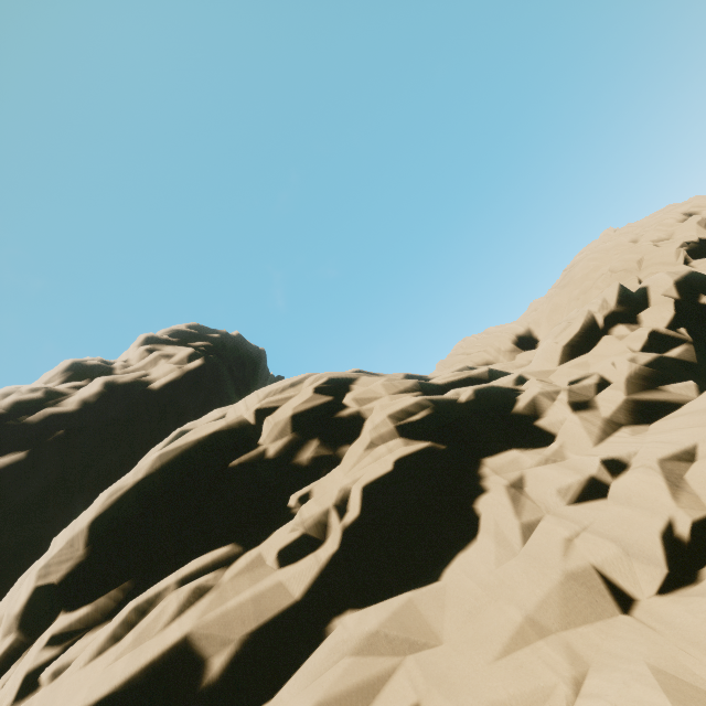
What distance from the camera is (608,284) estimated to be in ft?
66.3

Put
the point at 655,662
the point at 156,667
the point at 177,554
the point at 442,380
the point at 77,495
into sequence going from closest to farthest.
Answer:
1. the point at 655,662
2. the point at 156,667
3. the point at 177,554
4. the point at 442,380
5. the point at 77,495

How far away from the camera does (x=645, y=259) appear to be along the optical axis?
762 inches

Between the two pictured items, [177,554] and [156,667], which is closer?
[156,667]

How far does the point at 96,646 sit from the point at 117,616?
64 centimetres

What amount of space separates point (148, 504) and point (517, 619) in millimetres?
10741

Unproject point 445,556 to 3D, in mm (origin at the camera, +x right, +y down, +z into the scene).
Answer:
(2385, 5270, 9141)

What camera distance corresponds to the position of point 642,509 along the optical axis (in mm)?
7793

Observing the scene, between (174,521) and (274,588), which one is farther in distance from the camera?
(174,521)

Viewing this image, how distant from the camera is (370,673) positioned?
6.93 m

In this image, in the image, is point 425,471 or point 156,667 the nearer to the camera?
point 156,667

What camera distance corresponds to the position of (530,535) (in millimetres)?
8414

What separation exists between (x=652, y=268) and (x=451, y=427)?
51.1 feet

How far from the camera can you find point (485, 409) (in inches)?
481

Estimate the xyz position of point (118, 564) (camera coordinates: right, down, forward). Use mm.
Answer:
(-6853, 6176, 10320)

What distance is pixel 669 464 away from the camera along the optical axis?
8.42m

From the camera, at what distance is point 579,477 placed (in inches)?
356

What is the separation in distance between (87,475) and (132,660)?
21.2m

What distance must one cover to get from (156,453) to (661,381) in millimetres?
17063

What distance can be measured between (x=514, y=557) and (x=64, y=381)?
1521 inches

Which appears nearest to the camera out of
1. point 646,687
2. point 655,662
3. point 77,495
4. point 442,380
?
point 646,687

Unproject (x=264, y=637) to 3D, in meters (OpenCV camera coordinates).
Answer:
(-2.02, 6.46, 8.02)

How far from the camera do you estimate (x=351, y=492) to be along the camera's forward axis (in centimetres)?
999
